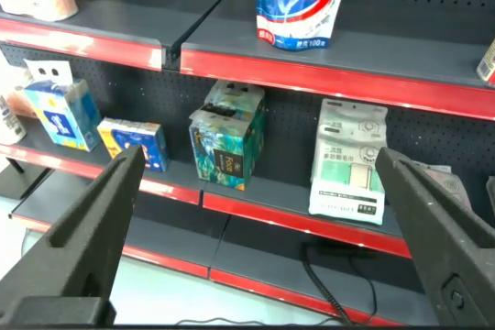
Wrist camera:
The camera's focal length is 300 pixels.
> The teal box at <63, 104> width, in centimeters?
approx. 15.7 centimeters
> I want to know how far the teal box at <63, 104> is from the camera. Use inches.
approx. 29.7 inches
